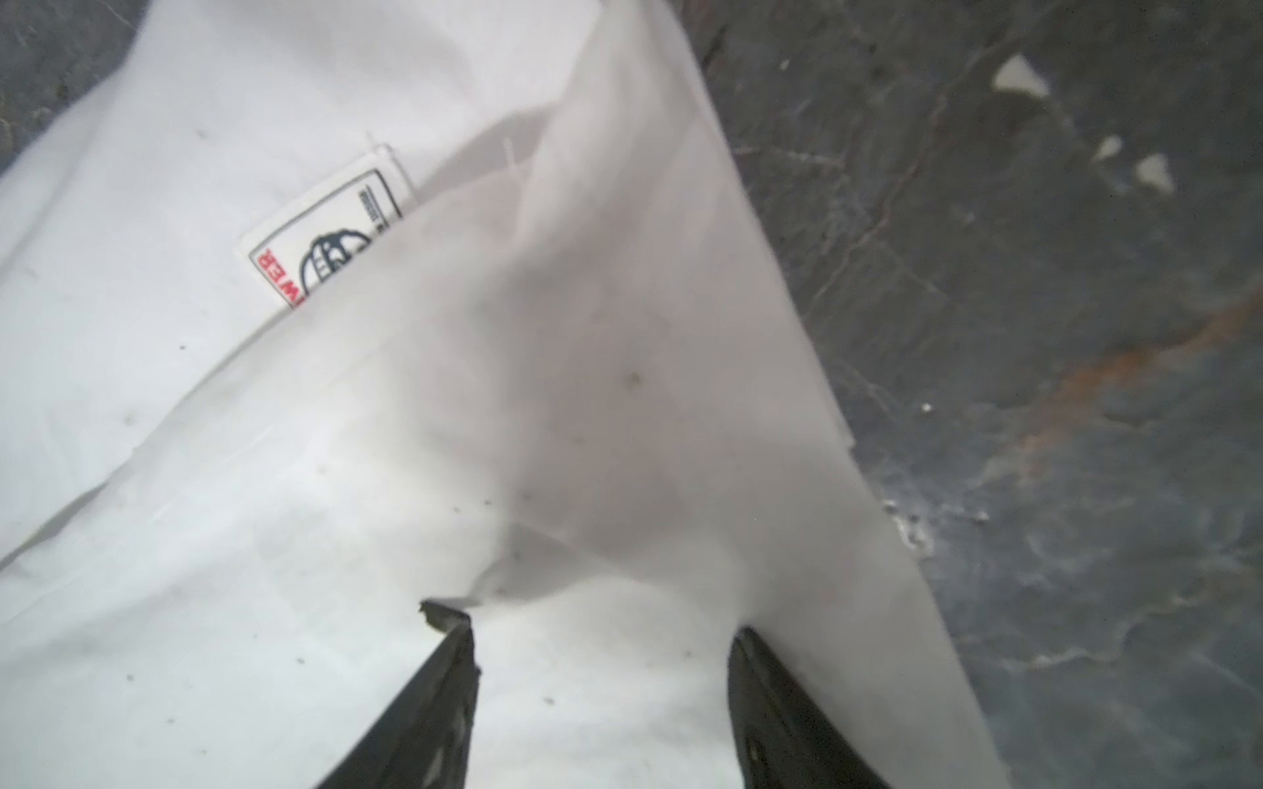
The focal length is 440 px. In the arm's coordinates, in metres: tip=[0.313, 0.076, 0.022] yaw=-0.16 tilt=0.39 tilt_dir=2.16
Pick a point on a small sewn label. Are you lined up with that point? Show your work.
Small sewn label: at (327, 233)
Spot straight below the gripper: (614, 612)
Error right in the picture ~ -0.056 m
Error up in the picture ~ 0.081 m
Picture right, in the arm's axes = (cos(yaw), sin(yaw)) = (cos(-0.16), sin(-0.16)) = (0.987, -0.159)
Picture up, in the arm's axes = (-sin(yaw), cos(yaw)) = (0.159, 0.987)
Move = error right * picture right + error up * picture up = -0.056 * (0.987, -0.159) + 0.081 * (0.159, 0.987) = (-0.042, 0.089) m
Target = tip + move = (0.313, 0.076) + (-0.042, 0.089) = (0.271, 0.165) m
Distance to move = sqrt((-0.042)**2 + 0.089**2) = 0.098 m
Lined up (within 0.02 m)? 0.098 >= 0.02, so no
